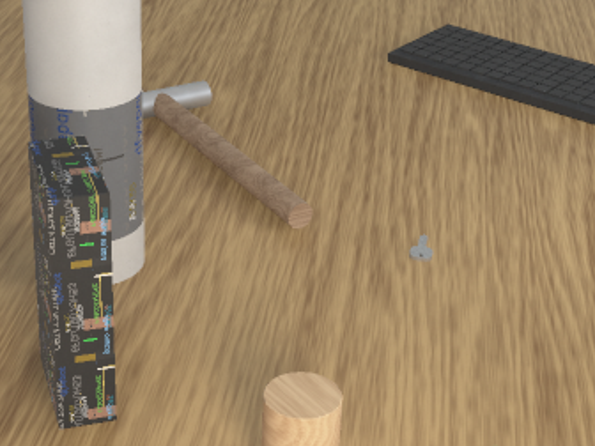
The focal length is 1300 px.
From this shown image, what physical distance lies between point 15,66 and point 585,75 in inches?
25.01

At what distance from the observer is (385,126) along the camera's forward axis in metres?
1.34

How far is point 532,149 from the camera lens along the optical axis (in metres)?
1.30

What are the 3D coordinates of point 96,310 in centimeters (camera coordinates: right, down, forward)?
(-13.1, 5.7, 84.8)

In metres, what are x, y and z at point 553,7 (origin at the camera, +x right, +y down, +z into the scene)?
(0.334, -0.281, 1.688)

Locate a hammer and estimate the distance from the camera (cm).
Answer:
[220, 151], 122.1 cm

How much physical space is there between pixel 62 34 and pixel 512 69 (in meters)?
0.65

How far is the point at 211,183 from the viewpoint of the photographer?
1211mm

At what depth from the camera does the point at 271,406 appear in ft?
2.63

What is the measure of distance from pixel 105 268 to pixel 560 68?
0.78m

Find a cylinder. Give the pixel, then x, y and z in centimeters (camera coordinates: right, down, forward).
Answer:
(300, 439), at (0.2, 13.2, 79.9)

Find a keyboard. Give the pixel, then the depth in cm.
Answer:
[537,78], 142.4 cm

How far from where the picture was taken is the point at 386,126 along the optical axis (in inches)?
52.70

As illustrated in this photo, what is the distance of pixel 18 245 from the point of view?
43.21 inches

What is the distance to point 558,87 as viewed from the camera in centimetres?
140.4

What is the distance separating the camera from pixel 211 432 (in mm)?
887
